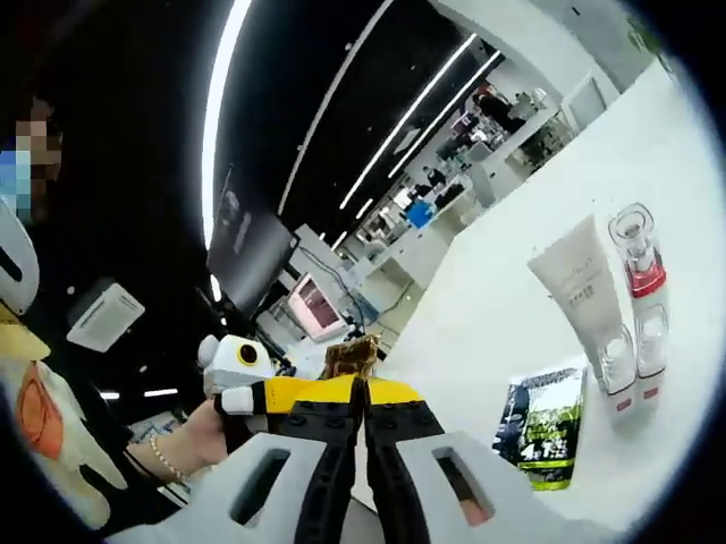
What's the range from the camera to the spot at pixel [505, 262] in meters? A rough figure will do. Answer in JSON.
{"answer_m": 0.6}
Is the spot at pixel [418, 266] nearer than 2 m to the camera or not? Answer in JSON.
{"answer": false}
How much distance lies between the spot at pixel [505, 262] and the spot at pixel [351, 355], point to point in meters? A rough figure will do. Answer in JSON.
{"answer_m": 0.6}
